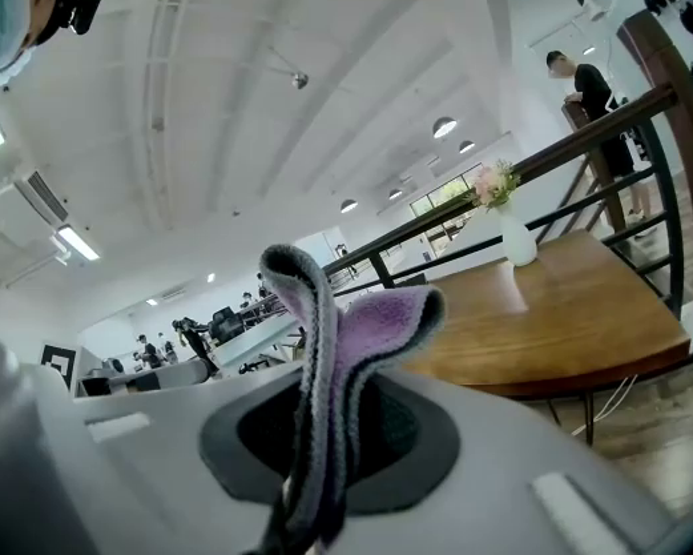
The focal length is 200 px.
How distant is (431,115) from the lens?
4020mm

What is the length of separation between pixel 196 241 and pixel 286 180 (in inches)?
118.14

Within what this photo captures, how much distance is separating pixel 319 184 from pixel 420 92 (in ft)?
12.393

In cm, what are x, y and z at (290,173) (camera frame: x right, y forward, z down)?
(-146.5, 483.8, -274.4)

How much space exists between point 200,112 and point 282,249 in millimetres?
3831

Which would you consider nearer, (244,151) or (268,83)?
(268,83)

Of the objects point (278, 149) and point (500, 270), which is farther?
point (278, 149)

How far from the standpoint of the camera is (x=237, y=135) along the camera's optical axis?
114.37 inches

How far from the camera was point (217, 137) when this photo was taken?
270.1 centimetres

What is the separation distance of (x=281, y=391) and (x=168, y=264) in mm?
6361

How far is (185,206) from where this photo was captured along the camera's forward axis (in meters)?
3.744

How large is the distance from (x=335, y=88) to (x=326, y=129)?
3.402 ft

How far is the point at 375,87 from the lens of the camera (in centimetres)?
305.6

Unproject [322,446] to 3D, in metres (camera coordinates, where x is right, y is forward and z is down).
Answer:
(-0.009, 0.067, 0.067)

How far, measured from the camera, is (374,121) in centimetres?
403.6

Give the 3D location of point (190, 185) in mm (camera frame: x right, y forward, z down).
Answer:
(-3233, 3300, -1886)

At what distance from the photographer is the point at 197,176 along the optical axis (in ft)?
10.498

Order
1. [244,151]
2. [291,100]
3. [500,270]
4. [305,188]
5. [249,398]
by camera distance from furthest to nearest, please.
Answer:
1. [305,188]
2. [244,151]
3. [291,100]
4. [500,270]
5. [249,398]

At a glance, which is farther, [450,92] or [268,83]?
[450,92]

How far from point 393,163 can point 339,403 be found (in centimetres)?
700.9

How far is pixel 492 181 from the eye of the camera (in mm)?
552

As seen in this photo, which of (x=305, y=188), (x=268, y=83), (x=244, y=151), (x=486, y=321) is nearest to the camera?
(x=486, y=321)

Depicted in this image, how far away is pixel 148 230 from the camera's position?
3.503m
